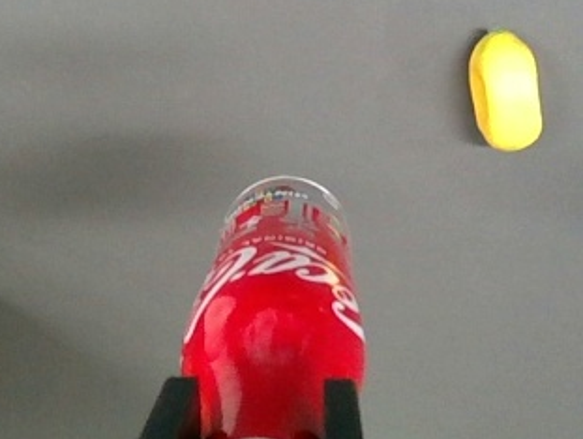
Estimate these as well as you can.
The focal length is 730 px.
Where in the image can you see the bottle? Answer 'absent' if you can't see it.
column 270, row 295

Which lies at a shorter distance from the camera: pixel column 79, row 385 or pixel column 126, row 134?
pixel column 126, row 134

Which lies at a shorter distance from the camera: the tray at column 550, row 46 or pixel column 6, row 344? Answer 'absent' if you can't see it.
absent

what depth is pixel column 565, row 254 at
~60.1 cm

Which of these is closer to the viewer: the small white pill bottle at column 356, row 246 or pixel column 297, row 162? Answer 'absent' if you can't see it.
absent

